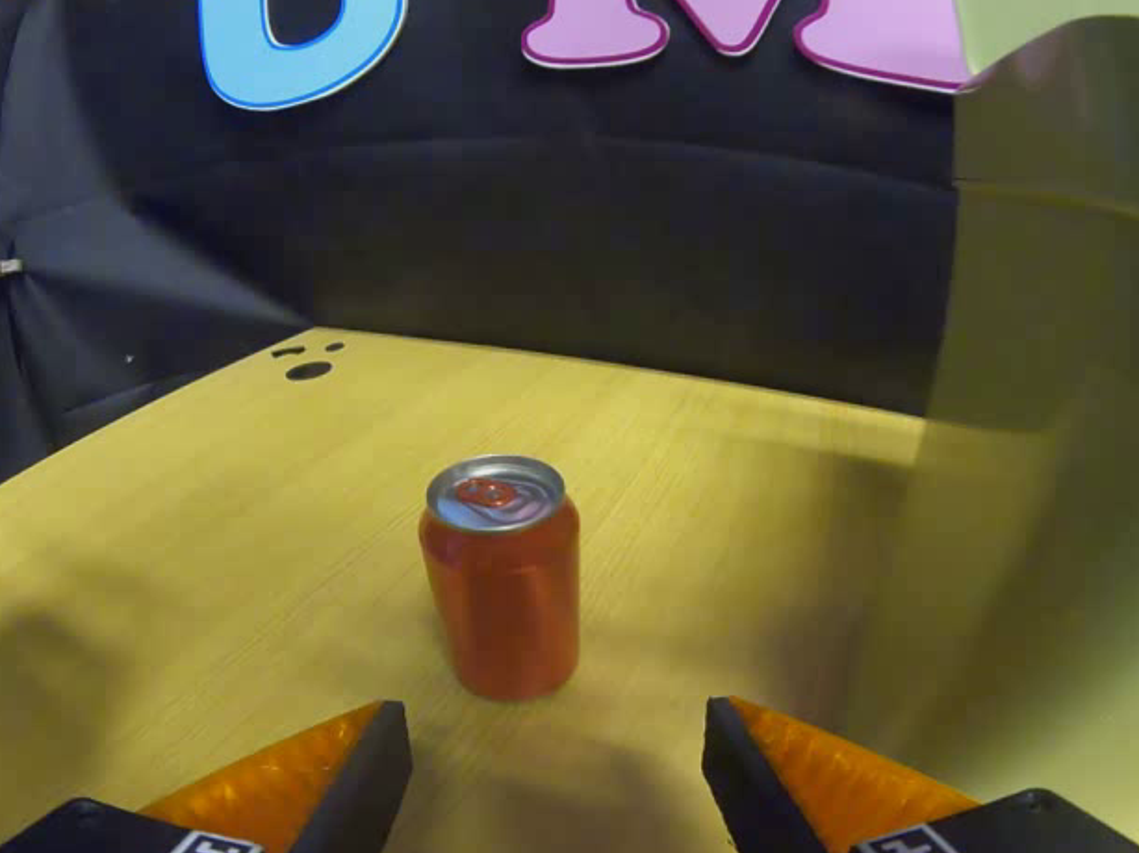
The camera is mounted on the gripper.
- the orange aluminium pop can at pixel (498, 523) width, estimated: 57 millimeters
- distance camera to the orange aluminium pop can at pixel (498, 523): 203 millimeters
